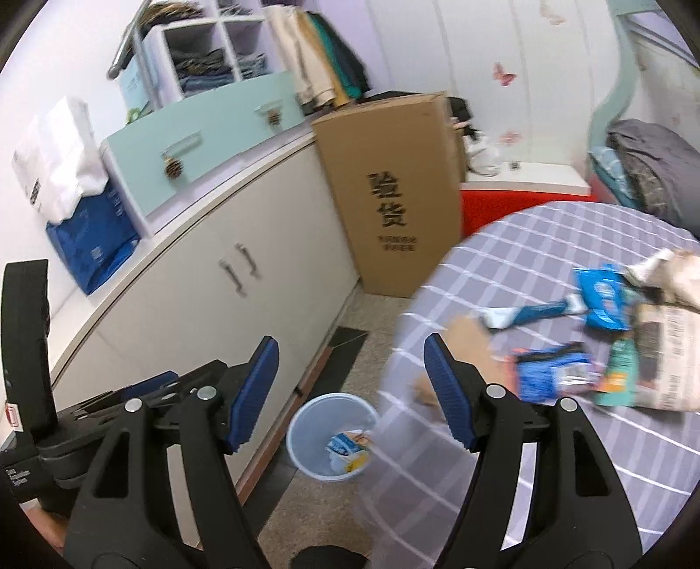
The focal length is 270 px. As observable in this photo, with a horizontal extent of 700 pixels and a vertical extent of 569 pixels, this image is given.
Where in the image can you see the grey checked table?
[524,484]

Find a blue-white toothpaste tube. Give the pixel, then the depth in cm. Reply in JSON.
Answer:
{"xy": [525, 313], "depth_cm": 19.5}

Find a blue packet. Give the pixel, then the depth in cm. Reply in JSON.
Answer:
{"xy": [554, 377], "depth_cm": 13.8}

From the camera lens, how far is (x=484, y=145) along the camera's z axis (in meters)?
1.062

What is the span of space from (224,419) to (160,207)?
0.694 metres

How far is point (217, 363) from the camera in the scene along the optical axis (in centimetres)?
14.6

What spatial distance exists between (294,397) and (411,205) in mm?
825

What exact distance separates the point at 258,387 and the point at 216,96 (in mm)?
846

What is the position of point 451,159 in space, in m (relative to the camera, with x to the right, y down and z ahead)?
(0.337, -0.373, 0.814)

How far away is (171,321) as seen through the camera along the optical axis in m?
0.507

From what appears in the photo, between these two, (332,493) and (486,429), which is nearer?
(486,429)

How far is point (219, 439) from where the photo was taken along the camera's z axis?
0.197 feet

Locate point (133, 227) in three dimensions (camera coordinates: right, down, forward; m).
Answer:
(-0.596, -0.114, 0.554)

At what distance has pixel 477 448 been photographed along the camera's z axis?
60 millimetres

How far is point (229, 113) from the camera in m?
0.667

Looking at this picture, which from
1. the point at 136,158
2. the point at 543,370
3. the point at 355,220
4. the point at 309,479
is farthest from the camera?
the point at 355,220

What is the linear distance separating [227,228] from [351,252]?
0.661 meters

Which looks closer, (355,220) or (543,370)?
(543,370)

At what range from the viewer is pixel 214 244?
60.6 centimetres

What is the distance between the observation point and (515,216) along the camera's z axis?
1.047 ft
